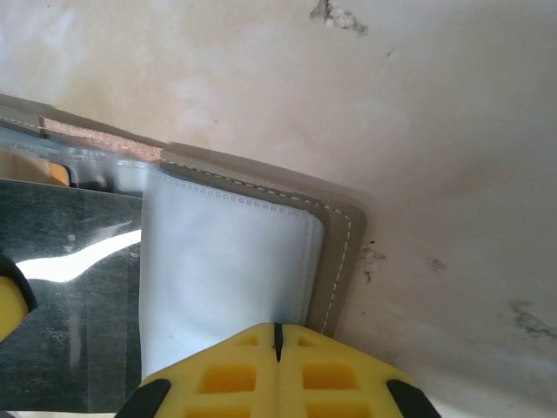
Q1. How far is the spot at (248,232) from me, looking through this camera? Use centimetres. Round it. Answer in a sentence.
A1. The estimated depth of the spot at (248,232) from the camera is 9 cm.

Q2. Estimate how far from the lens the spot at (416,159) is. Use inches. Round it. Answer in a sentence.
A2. Relative to the camera, the spot at (416,159) sits at a depth of 3 in.

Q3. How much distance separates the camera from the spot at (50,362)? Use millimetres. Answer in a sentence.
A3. From where the picture was taken, the spot at (50,362) is about 115 mm away.

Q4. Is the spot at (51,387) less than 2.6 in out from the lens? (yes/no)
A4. No

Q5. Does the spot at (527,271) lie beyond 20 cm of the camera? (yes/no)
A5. No

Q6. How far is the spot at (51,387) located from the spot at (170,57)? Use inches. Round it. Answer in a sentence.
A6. The spot at (51,387) and the spot at (170,57) sit about 5 in from each other.

